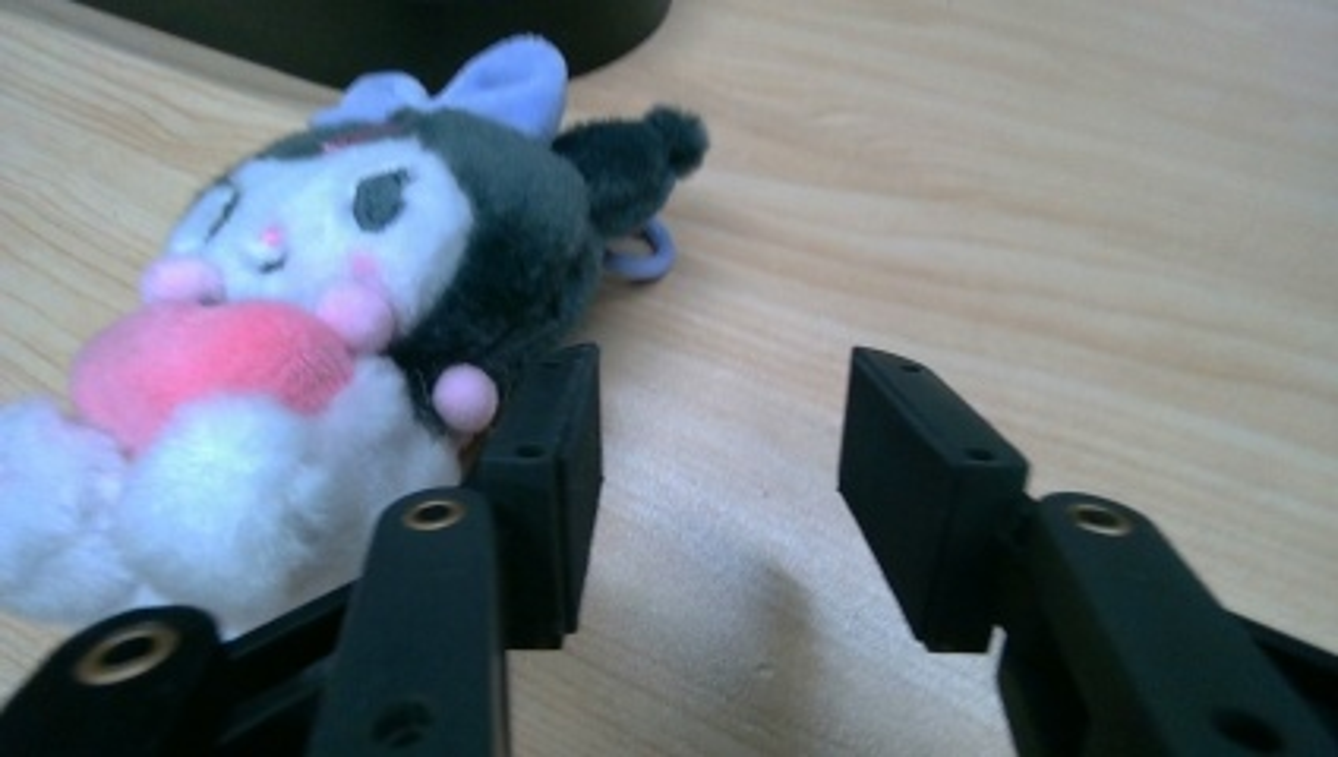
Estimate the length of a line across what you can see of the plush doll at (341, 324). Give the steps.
True span ≈ 10.9 cm
Edge pixels: (50, 620), (564, 99)
Span in the image = √((564 - 50)² + (620 - 99)²) = 732 px
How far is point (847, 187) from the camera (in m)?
0.19
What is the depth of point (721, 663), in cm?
11.2
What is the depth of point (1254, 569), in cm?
12.6
